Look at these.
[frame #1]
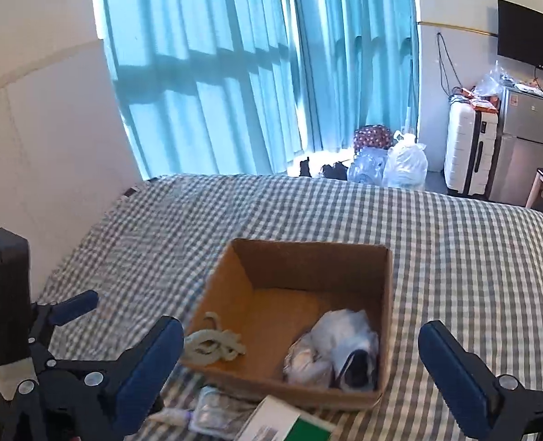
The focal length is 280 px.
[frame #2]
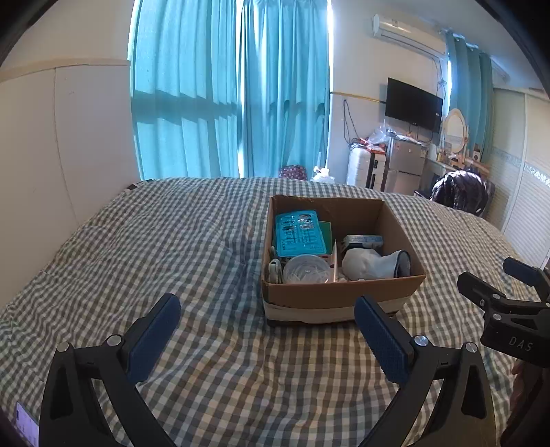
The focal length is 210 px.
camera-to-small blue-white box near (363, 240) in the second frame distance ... 13.7 in.
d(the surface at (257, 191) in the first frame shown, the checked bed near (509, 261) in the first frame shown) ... 21.4 in.
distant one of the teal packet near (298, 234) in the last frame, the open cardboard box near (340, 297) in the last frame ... The teal packet.
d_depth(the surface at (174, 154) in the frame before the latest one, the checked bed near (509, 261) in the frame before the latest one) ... 28.8 in.
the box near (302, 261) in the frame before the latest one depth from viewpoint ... 14.9 in.
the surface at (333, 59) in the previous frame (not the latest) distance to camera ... 73.1 in.
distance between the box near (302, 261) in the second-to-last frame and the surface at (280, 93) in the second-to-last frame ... 66.2 in.
